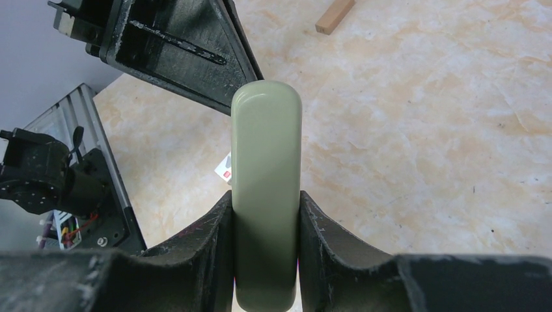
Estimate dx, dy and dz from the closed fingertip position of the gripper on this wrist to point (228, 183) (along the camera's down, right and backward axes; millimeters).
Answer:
(14, -61, -230)

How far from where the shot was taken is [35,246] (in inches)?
17.58

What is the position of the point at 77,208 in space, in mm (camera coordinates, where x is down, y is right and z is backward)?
(75, -290, -407)

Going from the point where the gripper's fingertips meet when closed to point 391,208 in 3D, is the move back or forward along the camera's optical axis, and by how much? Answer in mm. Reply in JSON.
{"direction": "forward", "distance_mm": 164}

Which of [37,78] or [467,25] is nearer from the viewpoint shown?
[467,25]

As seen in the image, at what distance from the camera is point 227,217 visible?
0.108 metres

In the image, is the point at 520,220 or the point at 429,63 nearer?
the point at 520,220

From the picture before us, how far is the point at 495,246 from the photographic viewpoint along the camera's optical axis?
0.881 ft

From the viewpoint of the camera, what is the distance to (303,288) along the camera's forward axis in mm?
117

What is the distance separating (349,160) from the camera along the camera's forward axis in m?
0.352

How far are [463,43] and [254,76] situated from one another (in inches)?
14.32

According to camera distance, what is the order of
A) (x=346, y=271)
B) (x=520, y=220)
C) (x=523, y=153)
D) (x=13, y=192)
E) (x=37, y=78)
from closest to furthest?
(x=346, y=271) < (x=520, y=220) < (x=523, y=153) < (x=13, y=192) < (x=37, y=78)

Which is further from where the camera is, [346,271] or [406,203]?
[406,203]

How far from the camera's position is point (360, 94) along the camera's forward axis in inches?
15.19

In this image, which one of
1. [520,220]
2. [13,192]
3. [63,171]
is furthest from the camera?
[63,171]

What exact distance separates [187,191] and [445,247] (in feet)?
1.082

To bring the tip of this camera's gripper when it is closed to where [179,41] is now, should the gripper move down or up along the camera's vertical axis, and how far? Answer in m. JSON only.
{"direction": "up", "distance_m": 0.078}

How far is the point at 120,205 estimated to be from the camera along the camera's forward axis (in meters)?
0.434

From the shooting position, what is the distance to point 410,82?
370 mm

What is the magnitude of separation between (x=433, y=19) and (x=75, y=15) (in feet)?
1.445

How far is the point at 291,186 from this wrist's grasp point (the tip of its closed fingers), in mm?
41

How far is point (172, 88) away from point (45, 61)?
0.597 metres

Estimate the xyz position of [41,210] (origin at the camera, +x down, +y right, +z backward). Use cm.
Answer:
(6.9, -31.0, -36.7)

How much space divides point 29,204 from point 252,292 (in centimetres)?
38.1

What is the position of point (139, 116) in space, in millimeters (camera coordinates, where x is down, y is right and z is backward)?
(-76, -250, -513)

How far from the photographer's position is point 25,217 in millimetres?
485

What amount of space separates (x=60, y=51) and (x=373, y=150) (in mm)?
622
